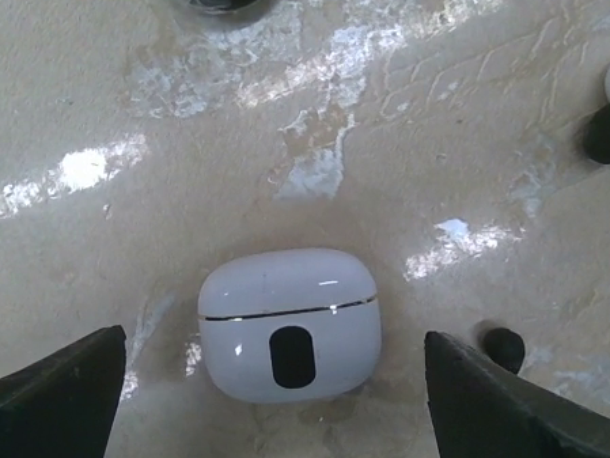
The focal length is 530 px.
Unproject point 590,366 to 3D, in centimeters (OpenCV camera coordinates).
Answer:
(9.6, 4.6, 17.5)

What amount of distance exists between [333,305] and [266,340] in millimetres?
21

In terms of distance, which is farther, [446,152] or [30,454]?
[446,152]

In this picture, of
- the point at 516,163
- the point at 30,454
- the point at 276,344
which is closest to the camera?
the point at 30,454

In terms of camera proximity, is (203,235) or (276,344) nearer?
(276,344)

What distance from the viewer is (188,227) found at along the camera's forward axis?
0.550 ft

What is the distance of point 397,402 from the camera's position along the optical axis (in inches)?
6.89

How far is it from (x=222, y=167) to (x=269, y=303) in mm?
47

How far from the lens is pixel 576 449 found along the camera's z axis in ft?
0.229

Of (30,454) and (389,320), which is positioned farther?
(389,320)

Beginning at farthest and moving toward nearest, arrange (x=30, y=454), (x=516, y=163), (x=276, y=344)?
(x=516, y=163) → (x=276, y=344) → (x=30, y=454)

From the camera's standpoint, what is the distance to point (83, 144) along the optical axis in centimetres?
16.4

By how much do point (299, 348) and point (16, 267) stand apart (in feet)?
0.313

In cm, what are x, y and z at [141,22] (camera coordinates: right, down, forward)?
(-4.9, -6.2, 16.1)

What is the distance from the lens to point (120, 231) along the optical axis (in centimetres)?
16.7

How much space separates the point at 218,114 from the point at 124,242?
50 millimetres

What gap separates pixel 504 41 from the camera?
0.164 meters

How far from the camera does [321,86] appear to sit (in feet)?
0.538

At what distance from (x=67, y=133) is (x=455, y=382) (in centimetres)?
13.3

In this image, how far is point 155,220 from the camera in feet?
0.549

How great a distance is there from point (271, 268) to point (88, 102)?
0.250ft

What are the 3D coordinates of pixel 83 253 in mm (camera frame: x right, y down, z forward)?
(-71, 8, 168)

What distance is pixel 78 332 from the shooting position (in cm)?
17.0
